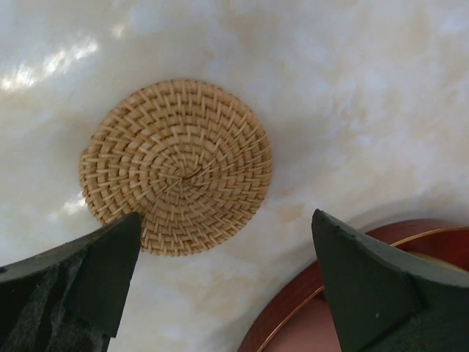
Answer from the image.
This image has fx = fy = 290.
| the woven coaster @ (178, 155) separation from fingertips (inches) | 1.6 |
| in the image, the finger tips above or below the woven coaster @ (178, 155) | below |
